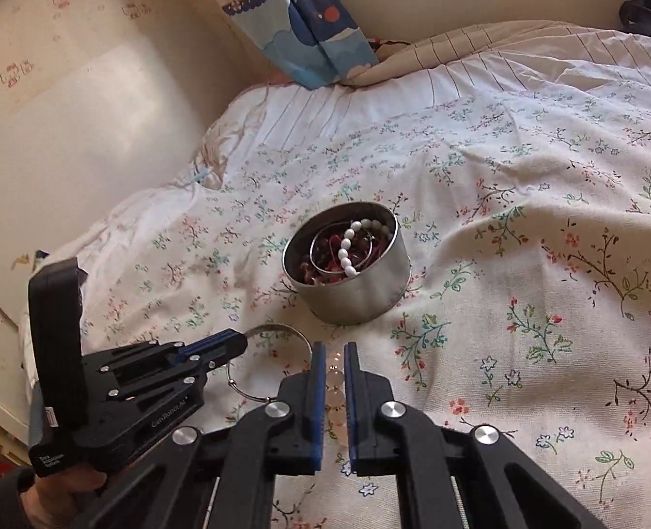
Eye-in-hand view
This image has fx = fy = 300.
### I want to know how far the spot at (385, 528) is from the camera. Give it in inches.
3.7 inches

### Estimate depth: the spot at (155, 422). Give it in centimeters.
12.0 centimeters

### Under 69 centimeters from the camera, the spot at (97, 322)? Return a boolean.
true

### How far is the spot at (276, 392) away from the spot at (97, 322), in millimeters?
352 millimeters

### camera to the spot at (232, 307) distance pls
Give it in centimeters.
30.3 centimeters

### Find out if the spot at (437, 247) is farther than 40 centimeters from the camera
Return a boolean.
false

